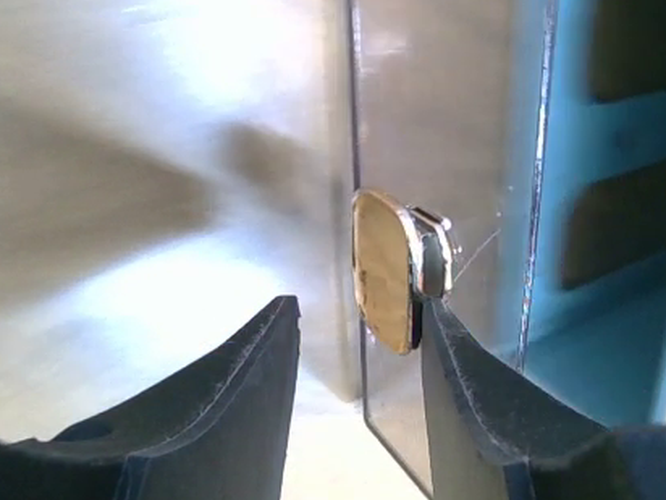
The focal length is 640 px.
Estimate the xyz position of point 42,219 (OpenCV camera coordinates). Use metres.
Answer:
(-0.064, -0.007, 0.145)

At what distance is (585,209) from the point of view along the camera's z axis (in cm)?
22.7

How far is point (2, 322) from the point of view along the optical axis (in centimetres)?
15.0

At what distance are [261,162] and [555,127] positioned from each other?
0.332 ft

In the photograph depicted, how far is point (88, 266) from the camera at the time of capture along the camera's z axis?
0.154 m

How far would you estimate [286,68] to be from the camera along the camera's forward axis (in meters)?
0.157

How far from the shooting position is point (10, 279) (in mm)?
146

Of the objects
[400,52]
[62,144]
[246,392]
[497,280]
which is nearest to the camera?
[246,392]

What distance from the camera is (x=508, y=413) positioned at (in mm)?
80

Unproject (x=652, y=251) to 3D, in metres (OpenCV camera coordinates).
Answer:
(0.135, 0.001, 0.257)

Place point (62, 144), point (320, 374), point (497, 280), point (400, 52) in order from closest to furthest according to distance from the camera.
point (62, 144) < point (400, 52) < point (320, 374) < point (497, 280)

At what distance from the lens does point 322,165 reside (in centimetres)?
17.4

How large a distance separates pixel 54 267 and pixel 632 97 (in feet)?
0.624

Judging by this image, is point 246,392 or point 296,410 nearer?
point 246,392

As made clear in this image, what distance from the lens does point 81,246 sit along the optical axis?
15.1cm

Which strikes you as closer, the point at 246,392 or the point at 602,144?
the point at 246,392

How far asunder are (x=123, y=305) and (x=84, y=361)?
17 millimetres

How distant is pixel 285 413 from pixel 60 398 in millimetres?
68

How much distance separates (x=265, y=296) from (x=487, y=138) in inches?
3.34

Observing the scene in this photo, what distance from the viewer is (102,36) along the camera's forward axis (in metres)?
0.135

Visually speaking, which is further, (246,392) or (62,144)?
(62,144)

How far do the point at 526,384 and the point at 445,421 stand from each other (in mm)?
13

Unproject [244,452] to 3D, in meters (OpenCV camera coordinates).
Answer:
(-0.013, 0.029, 0.094)
